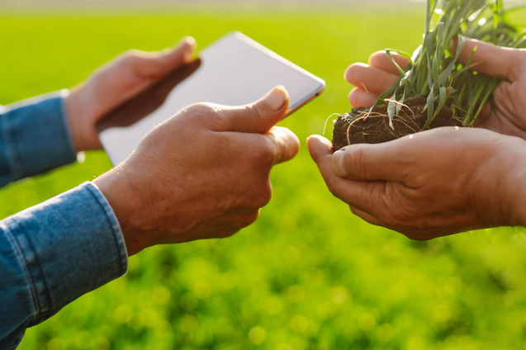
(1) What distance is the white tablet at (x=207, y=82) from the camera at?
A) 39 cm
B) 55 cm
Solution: B
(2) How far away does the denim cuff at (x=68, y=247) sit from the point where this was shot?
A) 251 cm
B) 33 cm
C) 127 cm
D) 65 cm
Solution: B
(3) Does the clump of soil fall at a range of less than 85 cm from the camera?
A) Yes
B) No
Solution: A
